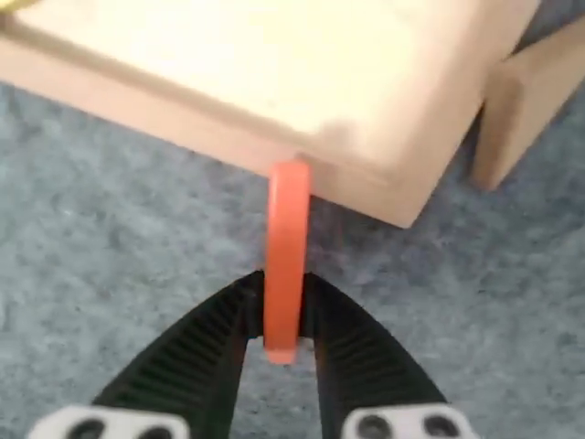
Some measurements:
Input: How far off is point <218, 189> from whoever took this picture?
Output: 11.6 cm
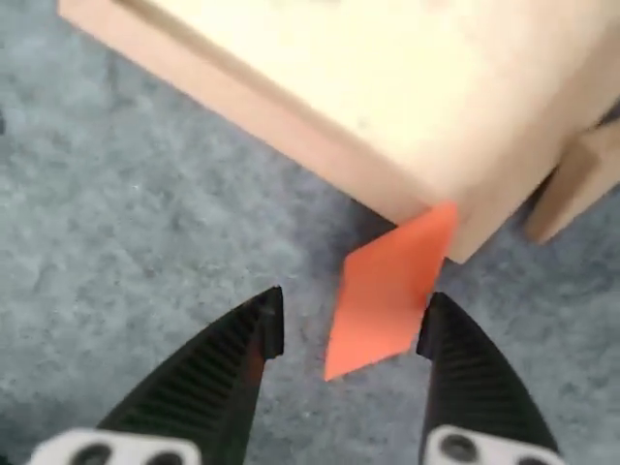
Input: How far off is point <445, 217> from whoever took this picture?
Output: 11.4 cm
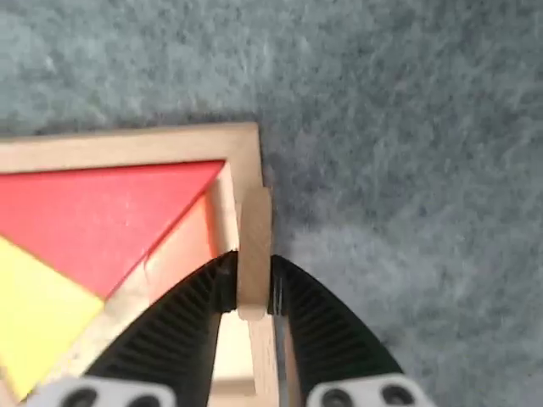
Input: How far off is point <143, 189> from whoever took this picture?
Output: 12.3 cm
